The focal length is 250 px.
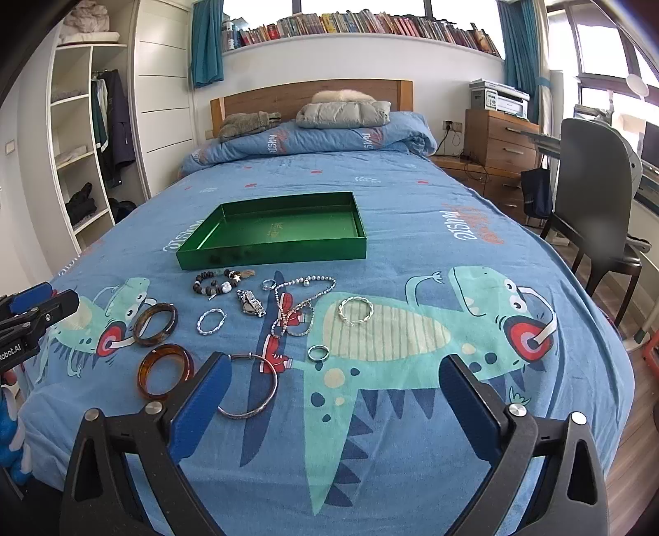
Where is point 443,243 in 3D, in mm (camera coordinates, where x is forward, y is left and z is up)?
(394, -181, 64)

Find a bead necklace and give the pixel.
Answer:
[301, 305]

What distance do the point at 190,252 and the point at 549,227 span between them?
1293mm

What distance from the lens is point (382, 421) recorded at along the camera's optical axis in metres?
0.184

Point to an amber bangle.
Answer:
[144,379]

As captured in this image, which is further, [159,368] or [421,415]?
[159,368]

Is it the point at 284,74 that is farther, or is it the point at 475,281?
the point at 284,74

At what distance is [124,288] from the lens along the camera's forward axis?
34.5 centimetres

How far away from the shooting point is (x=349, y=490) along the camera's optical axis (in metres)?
0.142

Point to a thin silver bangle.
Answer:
[268,392]

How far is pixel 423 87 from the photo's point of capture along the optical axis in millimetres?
1426

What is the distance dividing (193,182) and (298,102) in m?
1.061

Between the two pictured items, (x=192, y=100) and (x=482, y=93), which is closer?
(x=482, y=93)

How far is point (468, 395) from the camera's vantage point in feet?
0.242

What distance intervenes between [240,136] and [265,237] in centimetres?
127.3

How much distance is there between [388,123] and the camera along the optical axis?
4.089 ft

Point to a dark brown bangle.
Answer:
(169, 313)

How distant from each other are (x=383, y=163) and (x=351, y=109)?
504 millimetres

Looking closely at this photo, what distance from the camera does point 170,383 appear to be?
0.686 feet

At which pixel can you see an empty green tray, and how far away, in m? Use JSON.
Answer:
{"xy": [272, 252], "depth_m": 0.351}

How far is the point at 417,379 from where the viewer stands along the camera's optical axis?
21.2cm

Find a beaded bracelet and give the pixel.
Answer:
(214, 285)

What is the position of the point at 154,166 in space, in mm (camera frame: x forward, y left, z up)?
(1272, 1236, 783)
